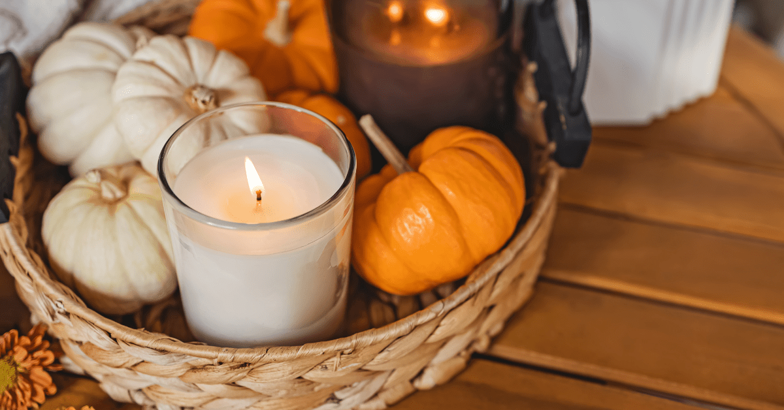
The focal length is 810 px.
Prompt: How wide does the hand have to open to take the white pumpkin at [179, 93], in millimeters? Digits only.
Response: 68

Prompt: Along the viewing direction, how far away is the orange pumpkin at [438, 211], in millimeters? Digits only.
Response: 356

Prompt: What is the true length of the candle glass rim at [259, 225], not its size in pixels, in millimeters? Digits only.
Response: 73

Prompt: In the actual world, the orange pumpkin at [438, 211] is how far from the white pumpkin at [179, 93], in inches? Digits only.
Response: 5.6

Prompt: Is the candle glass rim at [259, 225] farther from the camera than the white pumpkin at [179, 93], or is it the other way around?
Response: white pumpkin

